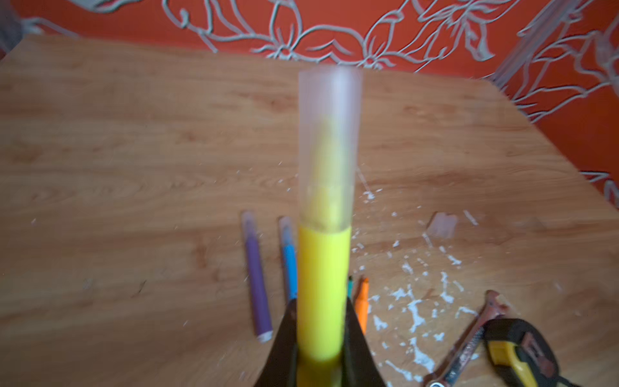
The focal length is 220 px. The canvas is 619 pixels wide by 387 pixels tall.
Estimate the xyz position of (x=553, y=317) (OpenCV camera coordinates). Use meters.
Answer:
(0.318, 0.165, 0.290)

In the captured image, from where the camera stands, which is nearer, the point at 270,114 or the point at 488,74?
the point at 270,114

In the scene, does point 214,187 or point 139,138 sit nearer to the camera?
point 214,187

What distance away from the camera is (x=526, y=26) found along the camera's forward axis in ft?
1.994

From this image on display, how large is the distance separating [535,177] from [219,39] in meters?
0.736

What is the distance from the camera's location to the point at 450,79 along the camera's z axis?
0.627m

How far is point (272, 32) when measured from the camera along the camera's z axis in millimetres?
499

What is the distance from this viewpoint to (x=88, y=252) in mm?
230

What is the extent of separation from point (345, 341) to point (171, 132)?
0.372 m

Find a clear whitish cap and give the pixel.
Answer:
(329, 141)

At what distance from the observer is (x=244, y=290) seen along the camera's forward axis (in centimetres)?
23.7

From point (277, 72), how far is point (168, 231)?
371 millimetres

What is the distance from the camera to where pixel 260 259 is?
0.252 metres

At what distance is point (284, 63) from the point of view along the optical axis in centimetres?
50.4

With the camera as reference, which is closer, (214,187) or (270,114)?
(214,187)

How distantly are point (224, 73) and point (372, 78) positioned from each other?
13.59 inches

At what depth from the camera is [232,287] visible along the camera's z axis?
0.775ft

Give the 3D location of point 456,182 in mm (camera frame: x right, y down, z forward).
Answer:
(259, -5, 398)
